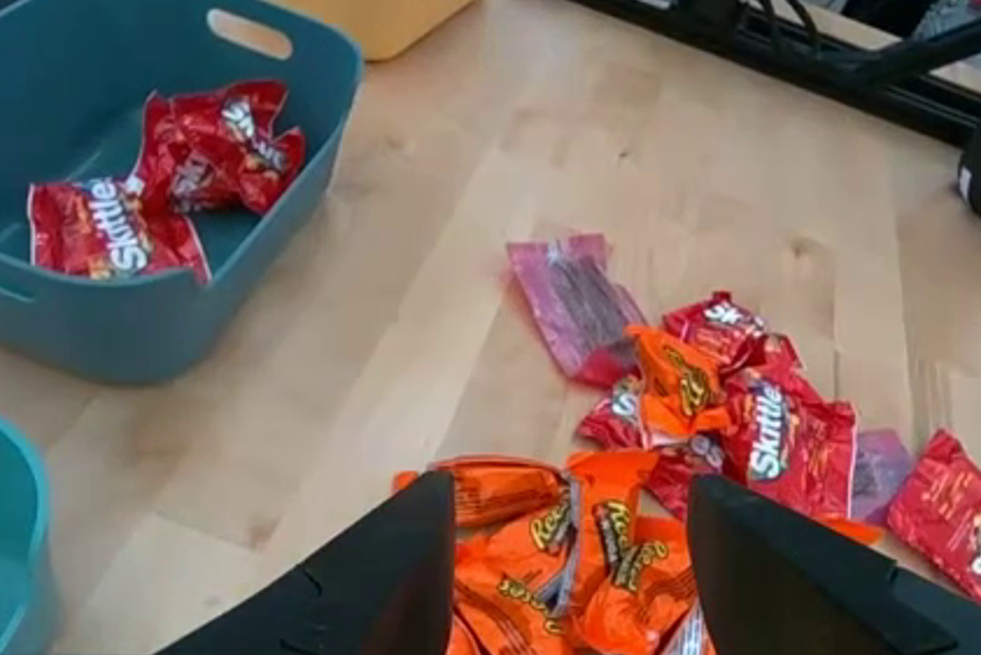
What displacement of the smooth teal plastic bin @ column 10, row 110, in camera-frame left/right, up/down and forward/back, would make it coincide with the red wrapper @ column 958, row 518? I need it in cm. Count right and down and forward as positive.
Answer:
+44.5, +19.0, +2.6
Which direction, right or left, gets the smooth teal plastic bin @ column 10, row 110 over to the red sweet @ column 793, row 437?
Answer:
right
If the gripper travels 10 centimetres the way it's pointing, do its fingertips stop short of the point level with the red sweet?
Answer:
yes
In the camera image, is the smooth teal plastic bin @ column 10, row 110 up or down from the red sweet?
Answer:
up
